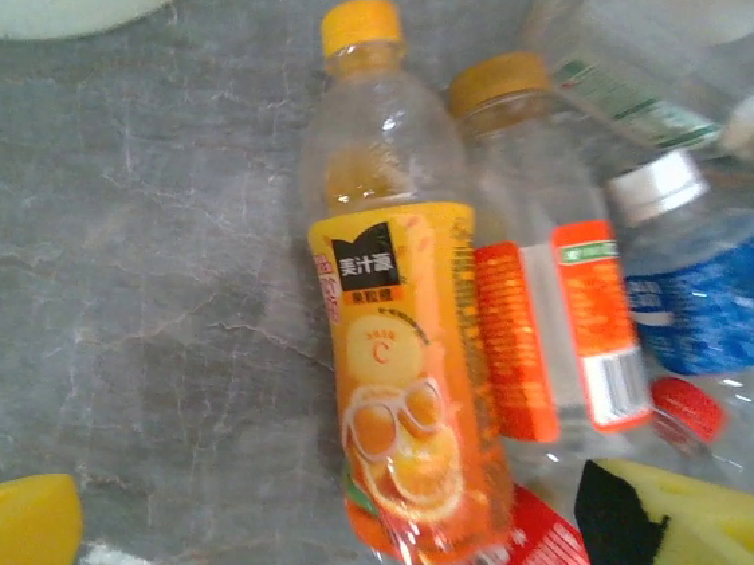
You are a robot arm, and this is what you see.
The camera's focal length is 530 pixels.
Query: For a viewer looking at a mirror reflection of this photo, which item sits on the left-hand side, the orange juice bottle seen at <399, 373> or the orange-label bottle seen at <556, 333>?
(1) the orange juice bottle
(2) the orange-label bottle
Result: 2
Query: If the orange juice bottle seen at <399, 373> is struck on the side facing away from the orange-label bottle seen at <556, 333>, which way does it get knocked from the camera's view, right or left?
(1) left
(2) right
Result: 2
